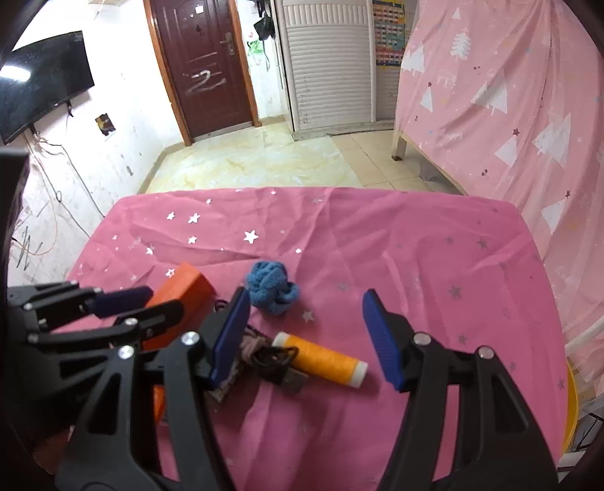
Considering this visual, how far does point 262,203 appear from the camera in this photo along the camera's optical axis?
0.23 metres

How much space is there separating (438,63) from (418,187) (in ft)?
2.71

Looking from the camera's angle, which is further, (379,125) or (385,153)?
(379,125)

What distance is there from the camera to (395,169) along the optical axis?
153.4 cm

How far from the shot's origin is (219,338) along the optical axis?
0.07m

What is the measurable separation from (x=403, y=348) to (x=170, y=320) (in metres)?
0.14

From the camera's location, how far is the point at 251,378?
12.6 centimetres

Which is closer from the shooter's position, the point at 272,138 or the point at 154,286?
the point at 154,286

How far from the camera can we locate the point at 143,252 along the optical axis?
0.21 m

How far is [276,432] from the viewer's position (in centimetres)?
10.1

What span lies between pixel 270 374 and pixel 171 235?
184 millimetres

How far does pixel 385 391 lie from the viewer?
11.2 centimetres

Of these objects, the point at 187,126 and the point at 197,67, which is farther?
the point at 187,126

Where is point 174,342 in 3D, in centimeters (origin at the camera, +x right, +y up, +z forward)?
(-4.8, -3.8, 6.8)

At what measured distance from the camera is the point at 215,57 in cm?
168.5

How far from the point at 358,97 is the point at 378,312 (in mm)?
2102

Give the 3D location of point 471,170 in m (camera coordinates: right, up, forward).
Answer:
(0.801, 0.326, 0.887)

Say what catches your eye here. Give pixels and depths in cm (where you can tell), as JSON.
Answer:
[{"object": "yarn ball", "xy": [272, 287], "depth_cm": 14.0}, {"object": "orange thread spool", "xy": [321, 357]}, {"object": "tablecloth", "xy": [415, 246], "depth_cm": 18.0}, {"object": "yellow bin", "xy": [572, 408]}, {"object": "pink curtain", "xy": [510, 94]}]
